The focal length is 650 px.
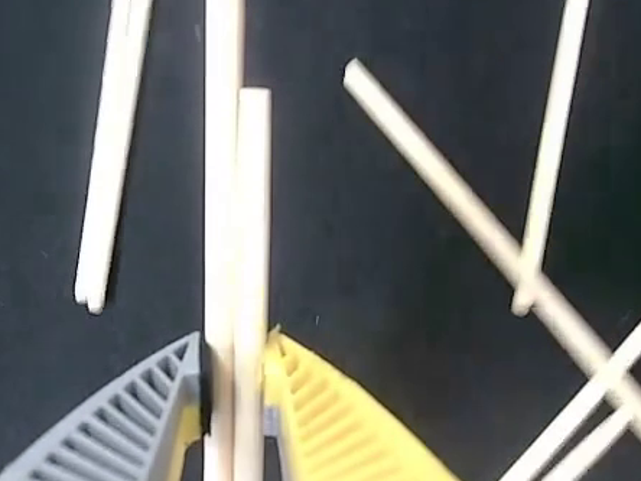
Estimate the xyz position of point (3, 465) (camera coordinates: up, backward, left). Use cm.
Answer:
(-8.2, -22.7, 11.4)

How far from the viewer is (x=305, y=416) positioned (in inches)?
4.33

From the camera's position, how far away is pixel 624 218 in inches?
8.16

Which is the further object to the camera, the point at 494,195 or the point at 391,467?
the point at 494,195

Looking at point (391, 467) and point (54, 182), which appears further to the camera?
point (54, 182)

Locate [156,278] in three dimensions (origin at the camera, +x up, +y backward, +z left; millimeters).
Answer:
(-13, -220, 56)

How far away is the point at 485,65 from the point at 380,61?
1.25 inches

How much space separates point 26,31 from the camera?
22.1cm

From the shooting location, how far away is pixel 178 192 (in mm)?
218

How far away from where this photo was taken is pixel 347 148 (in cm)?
21.3

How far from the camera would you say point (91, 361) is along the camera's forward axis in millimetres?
223

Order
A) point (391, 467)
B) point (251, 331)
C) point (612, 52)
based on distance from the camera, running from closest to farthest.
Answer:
1. point (391, 467)
2. point (251, 331)
3. point (612, 52)

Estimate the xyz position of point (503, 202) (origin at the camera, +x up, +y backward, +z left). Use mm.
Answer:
(11, -210, -56)

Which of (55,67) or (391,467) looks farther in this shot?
(55,67)

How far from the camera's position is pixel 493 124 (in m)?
0.209

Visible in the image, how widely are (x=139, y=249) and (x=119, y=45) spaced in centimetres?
6.9

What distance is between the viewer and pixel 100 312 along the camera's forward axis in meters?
0.222

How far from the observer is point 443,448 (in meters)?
0.212

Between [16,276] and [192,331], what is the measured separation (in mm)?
67

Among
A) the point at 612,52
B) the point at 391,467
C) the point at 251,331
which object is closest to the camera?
the point at 391,467

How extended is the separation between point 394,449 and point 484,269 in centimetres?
12.0

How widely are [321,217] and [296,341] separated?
42mm

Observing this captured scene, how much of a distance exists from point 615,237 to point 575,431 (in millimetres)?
59
